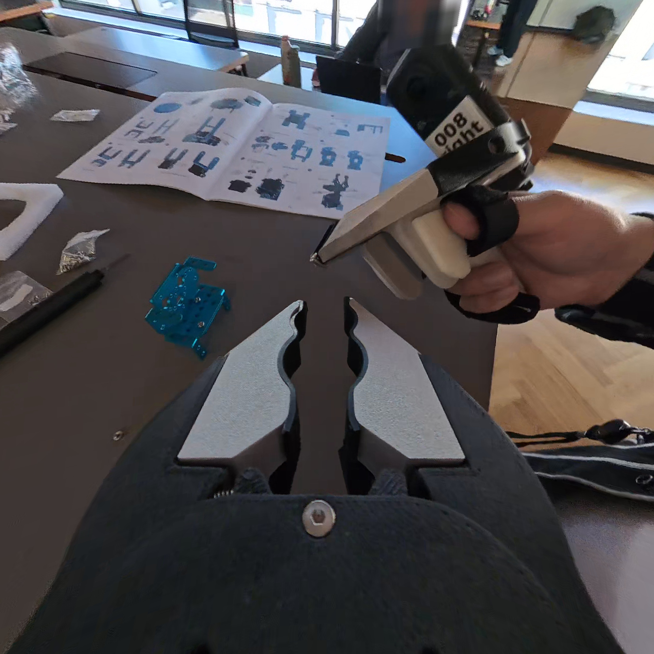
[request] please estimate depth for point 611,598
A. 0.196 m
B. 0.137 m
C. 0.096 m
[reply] B. 0.137 m
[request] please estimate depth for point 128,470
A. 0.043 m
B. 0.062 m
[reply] B. 0.062 m
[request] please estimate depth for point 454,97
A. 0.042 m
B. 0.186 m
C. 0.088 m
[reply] B. 0.186 m
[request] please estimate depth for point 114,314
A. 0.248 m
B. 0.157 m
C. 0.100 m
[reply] A. 0.248 m
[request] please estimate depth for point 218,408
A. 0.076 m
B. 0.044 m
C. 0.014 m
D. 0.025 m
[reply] A. 0.076 m
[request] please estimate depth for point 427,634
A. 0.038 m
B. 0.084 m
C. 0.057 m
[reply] A. 0.038 m
